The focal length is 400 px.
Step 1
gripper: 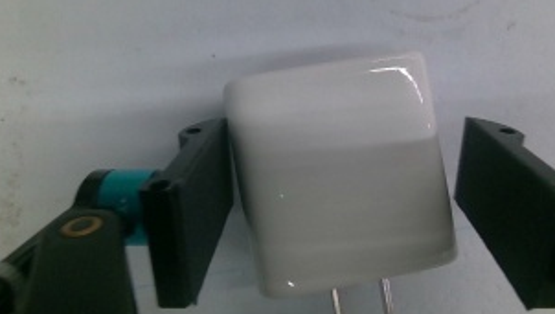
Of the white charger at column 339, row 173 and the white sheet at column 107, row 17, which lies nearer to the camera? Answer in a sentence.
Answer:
Depth-wise, of the white charger at column 339, row 173 and the white sheet at column 107, row 17, the nearer is the white charger.
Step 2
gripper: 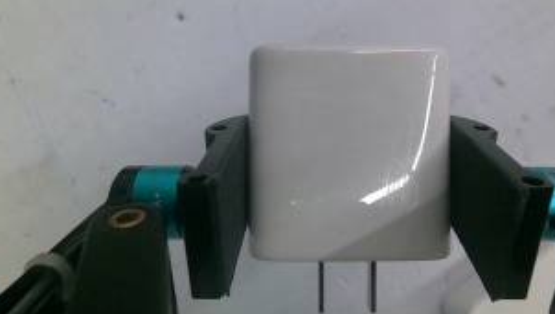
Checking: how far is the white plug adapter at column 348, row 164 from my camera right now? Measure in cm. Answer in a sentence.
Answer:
The distance from the camera to the white plug adapter at column 348, row 164 is 10 cm.
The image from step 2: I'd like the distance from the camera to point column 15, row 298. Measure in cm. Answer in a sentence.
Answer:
The distance from the camera to point column 15, row 298 is 7 cm.
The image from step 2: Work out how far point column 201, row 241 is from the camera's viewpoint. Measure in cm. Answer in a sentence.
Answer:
In camera coordinates, point column 201, row 241 has a depth of 8 cm.
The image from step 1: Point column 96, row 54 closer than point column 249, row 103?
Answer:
No.
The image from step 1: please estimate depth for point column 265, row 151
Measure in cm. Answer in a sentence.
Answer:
The camera is separated from point column 265, row 151 by 8 cm.
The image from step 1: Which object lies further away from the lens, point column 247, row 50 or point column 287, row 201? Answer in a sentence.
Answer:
Between point column 247, row 50 and point column 287, row 201, the object deeper in the scene is point column 247, row 50.
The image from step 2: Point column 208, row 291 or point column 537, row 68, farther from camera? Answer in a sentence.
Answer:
Of point column 208, row 291 and point column 537, row 68, the one with the larger depth is point column 537, row 68.
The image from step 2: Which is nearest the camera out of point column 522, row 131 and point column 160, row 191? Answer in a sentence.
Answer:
For point column 522, row 131 versus point column 160, row 191, closer to the camera is point column 160, row 191.
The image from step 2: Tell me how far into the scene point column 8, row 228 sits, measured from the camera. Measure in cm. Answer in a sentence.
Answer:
The camera's distance to point column 8, row 228 comes out to 20 cm.
